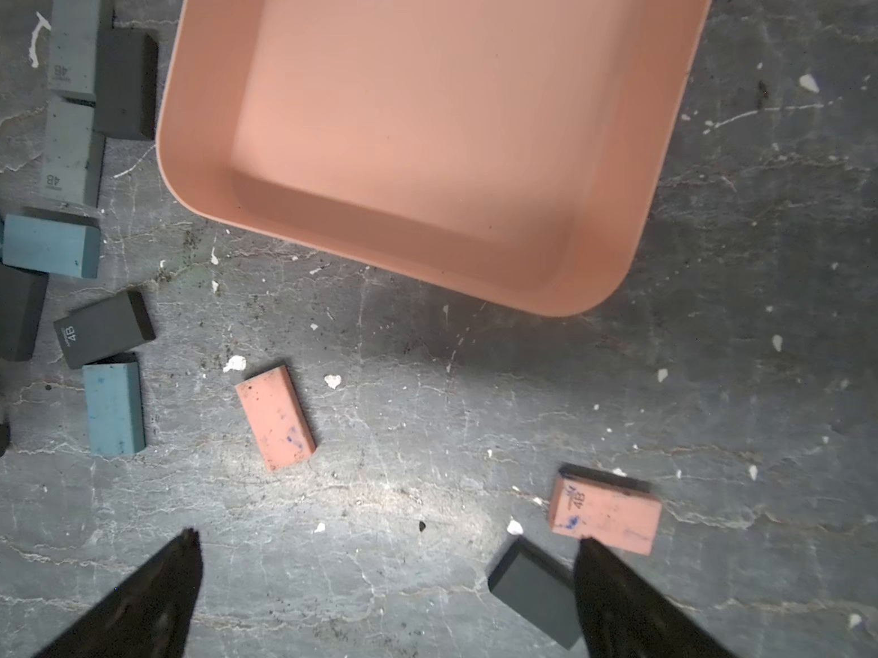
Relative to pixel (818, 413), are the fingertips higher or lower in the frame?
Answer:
Lower.
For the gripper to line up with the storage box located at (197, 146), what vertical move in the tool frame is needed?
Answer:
0.084 meters up.
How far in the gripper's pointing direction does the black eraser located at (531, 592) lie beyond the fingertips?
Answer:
0.050 meters.
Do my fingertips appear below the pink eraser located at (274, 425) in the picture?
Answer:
Yes.
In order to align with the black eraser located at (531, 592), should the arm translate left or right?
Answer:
Right.
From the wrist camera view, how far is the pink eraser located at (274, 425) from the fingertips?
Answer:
0.109 meters.
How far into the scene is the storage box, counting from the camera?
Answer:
0.164 meters.
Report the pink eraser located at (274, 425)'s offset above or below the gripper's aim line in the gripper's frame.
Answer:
0.031 meters down.
